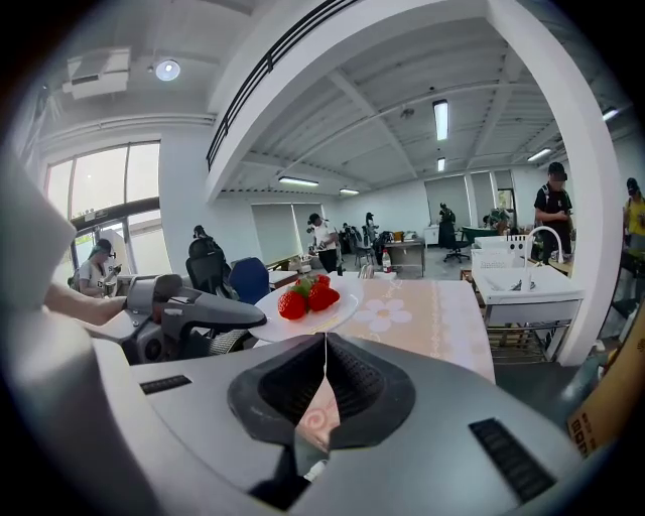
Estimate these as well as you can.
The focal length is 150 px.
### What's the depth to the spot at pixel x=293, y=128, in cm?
192 cm

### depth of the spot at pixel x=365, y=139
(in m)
2.52 m

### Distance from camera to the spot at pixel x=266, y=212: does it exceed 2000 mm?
Yep

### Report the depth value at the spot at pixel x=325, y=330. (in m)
0.13 m

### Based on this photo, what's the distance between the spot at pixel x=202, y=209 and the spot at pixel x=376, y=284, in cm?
432 cm

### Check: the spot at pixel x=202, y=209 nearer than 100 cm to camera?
Nope

